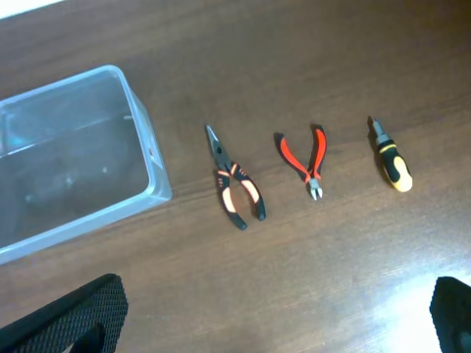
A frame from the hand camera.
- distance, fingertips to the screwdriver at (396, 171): 39 cm.
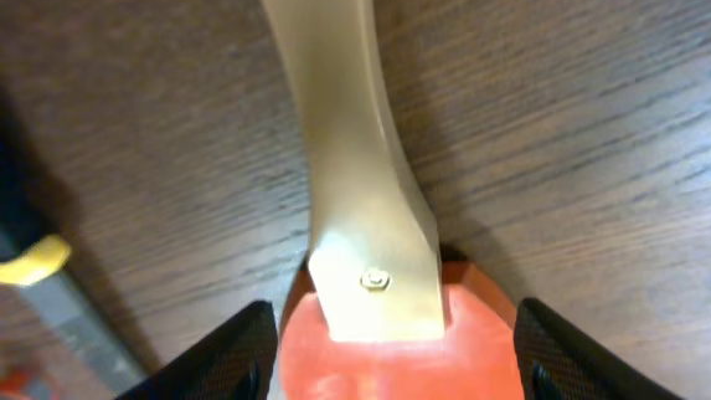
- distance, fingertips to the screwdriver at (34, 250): 11 cm.
